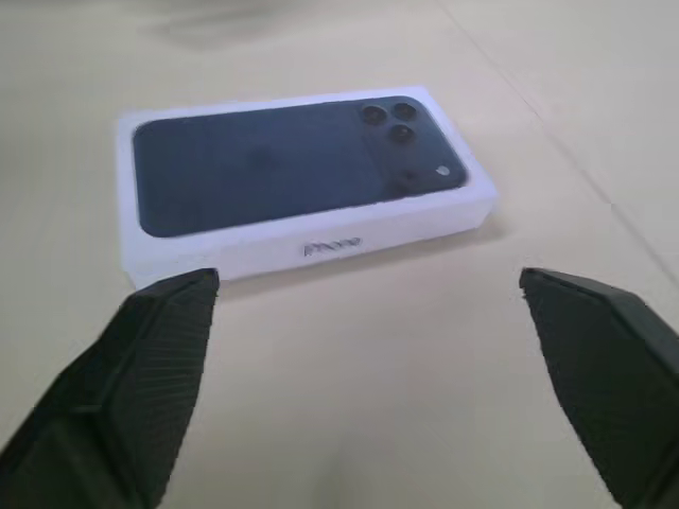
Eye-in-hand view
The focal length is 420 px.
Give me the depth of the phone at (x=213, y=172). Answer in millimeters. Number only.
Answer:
191
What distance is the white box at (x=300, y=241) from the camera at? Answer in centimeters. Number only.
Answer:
18.5
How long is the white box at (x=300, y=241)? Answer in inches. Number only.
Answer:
6.9
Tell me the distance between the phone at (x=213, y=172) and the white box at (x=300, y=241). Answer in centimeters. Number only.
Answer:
5.2
